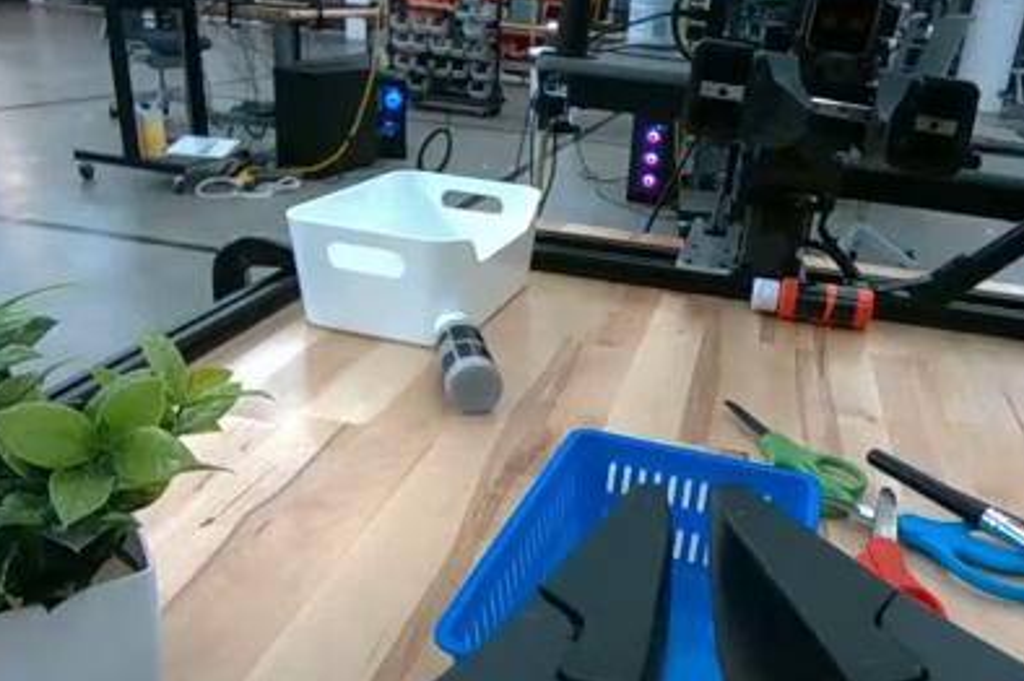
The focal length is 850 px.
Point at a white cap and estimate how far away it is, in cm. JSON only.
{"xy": [768, 287], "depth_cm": 71.4}
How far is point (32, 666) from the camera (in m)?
0.26
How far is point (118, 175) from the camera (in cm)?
419.3
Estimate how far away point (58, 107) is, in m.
5.08
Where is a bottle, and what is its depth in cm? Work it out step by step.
Pixel: (830, 305)
Edges: (752, 295), (870, 309)
Size in pixels = √((870 − 752)² + (309 − 295)²) = 119 px
Physical size ≈ 9.9 cm
Distance = focal length × physical size / size in pixels = 850 × 9.9 / 119 = 70.7 cm
